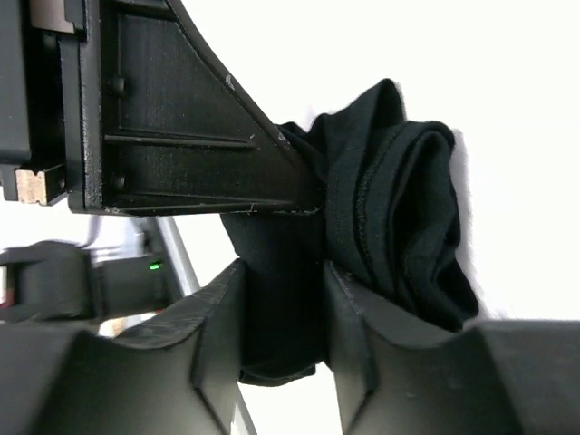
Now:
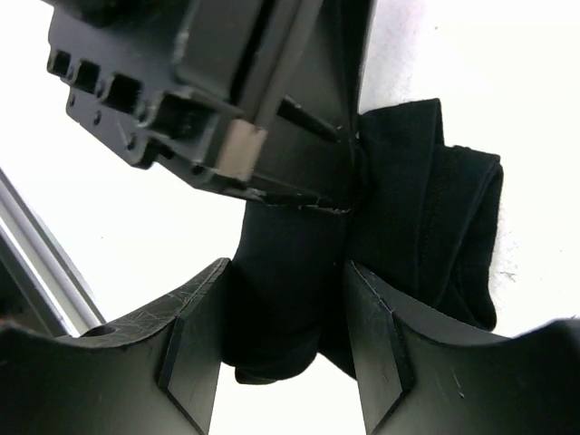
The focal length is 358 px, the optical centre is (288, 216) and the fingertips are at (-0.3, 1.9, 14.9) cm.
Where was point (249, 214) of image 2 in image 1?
[226, 223]
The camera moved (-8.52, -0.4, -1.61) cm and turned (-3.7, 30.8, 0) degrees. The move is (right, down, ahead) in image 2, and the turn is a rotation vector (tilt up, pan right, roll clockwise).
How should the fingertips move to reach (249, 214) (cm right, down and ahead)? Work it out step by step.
Same point in image 1: (226, 223)
Lens distortion: small
With the camera's turn undone = (226, 223) rotated by (3.7, -30.8, 0) degrees = (-19, 198)
Disparity in x = -19 - 249 = -268 px
Pixels from centre = -19 - 288 = -307 px
Depth = (focal length · move right - pixels from centre · move ahead) / disparity = (358 · (-8.52) - (-307) · (-1.61)) / (-268) = (-3050.16 - 494.27) / (-268) = -3544.43 / (-268) = 13.2 cm
Right of the camera = (x - centre x) · depth / focal length = (249 - 288) · 13.2 / 358 = -1.4 cm
Down from the camera = (y - centre y) · depth / focal length = (214 - 216) · 13.2 / 358 = -0.1 cm
Offset = (right, down, depth) - fingertips = (-1.4, -0.1, 13.2) - (-0.3, 1.9, 14.9) = (-1.1, -2.0, -1.7) cm
Is that point where the fingertips would close? no
